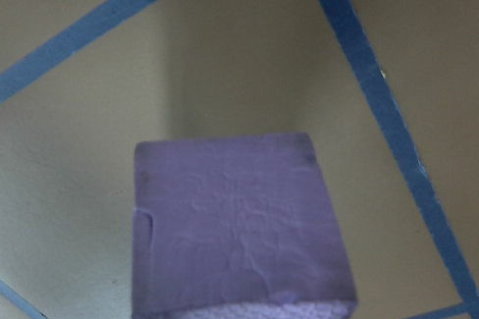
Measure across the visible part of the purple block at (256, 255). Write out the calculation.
Physical size ≈ 6.0 cm
Opposite edges: (133, 255), (346, 255)
Size in the image = 346 - 133 = 213 px
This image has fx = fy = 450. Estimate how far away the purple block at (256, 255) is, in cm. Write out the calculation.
Distance from the camera = focal length × physical size / size in the image = 450 × 6.0 / 213 = 12.7 cm
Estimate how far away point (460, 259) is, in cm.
23.8
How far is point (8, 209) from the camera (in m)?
0.241
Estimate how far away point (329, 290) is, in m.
0.120
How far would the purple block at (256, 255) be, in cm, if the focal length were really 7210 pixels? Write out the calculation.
Distance from the camera = focal length × physical size / size in the image = 7210 × 6.0 / 213 = 203.1 cm
